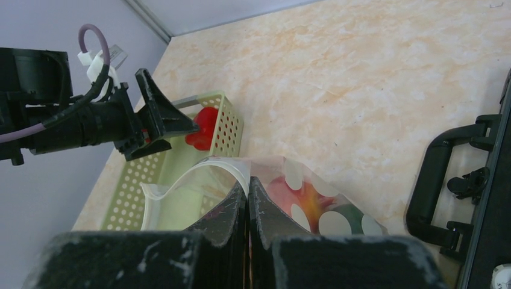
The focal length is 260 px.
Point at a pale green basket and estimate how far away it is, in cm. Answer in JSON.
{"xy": [158, 168], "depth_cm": 54.4}
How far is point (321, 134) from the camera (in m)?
0.411
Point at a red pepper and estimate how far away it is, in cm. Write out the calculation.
Pixel: (199, 138)
Edge pixels: (196, 148), (206, 107)
Size in pixels = √((206 − 196)² + (148 − 107)²) = 42 px
True size ≈ 7.8 cm
Distance = focal length × true size / size in pixels = 260 × 7.8 / 42 = 48.3 cm
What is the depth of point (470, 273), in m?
0.220
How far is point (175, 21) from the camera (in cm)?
78.7
